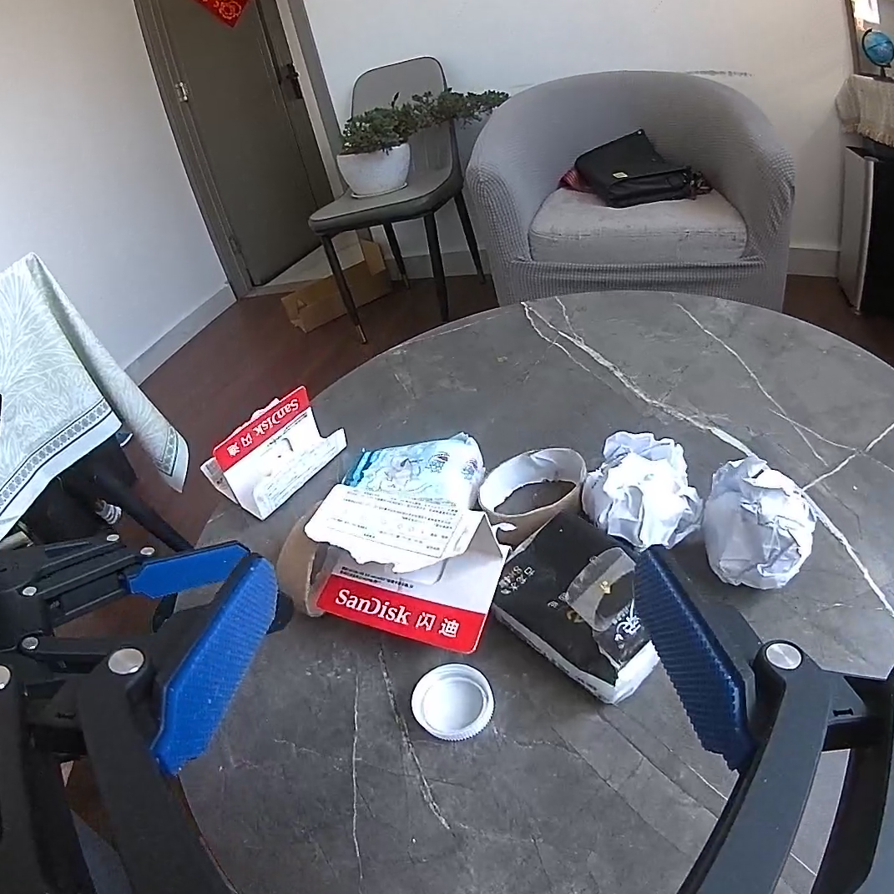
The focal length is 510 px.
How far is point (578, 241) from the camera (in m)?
1.011
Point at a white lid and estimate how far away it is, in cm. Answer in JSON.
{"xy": [452, 698], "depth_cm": 17.9}
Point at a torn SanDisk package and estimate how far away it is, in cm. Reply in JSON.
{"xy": [405, 585], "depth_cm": 20.6}
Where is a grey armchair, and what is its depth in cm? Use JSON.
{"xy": [553, 239], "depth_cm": 103.0}
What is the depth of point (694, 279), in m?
0.970
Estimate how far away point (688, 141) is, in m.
1.090
